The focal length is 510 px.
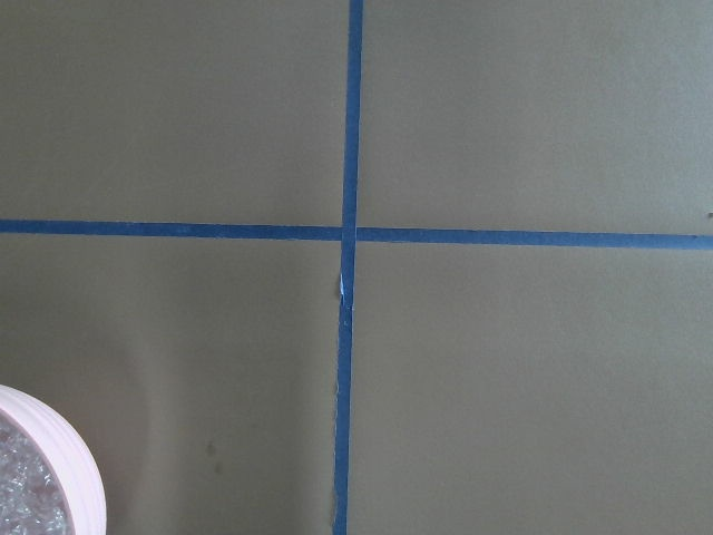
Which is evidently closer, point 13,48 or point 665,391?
point 665,391

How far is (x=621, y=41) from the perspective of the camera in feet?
1.241

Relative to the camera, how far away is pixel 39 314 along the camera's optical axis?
377 mm

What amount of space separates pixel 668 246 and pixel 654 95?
11.1 centimetres

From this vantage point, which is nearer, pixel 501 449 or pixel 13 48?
pixel 501 449

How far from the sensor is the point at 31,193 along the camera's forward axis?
1.253 feet

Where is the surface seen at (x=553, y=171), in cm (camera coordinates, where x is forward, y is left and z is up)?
(37.4, -14.2, 6.9)

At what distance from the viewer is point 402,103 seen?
0.379 metres

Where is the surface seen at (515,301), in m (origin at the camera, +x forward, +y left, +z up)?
(0.370, -0.113, -0.026)

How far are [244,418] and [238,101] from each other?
0.231m

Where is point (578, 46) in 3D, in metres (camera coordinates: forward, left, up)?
(0.379, -0.163, 0.162)

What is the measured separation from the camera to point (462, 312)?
37.0 centimetres

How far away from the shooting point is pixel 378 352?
37.0cm

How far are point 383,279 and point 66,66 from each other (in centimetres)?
28.7

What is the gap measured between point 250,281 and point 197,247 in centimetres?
4.6

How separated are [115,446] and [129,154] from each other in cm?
21.3

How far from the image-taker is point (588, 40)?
0.379 m

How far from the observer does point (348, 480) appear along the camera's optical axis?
36.6 centimetres

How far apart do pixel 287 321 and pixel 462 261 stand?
0.134 meters

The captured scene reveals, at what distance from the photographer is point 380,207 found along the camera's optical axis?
14.79 inches
